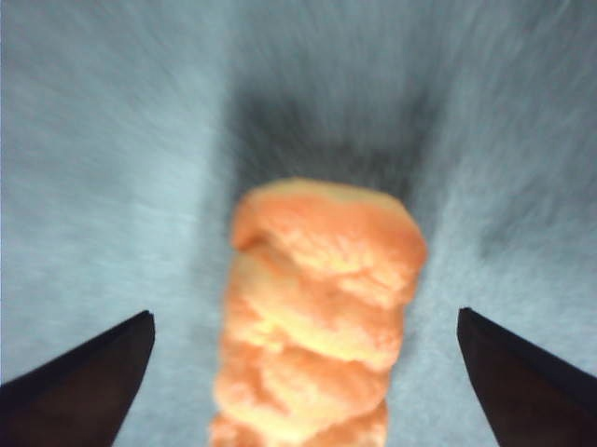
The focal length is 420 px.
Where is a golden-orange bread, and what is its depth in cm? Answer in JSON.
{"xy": [317, 308], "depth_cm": 12.0}
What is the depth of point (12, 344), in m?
0.184
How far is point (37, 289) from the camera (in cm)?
17.4
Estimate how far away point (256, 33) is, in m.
0.137
